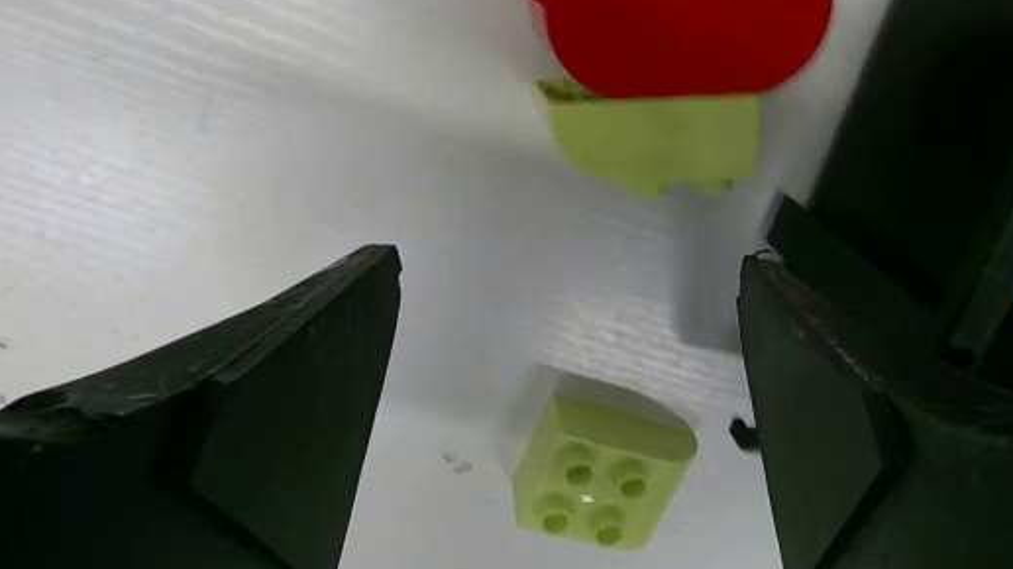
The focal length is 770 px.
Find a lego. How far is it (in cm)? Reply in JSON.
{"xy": [601, 469], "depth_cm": 20.7}
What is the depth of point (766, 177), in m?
0.210
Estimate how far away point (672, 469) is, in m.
0.213
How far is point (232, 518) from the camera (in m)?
0.084
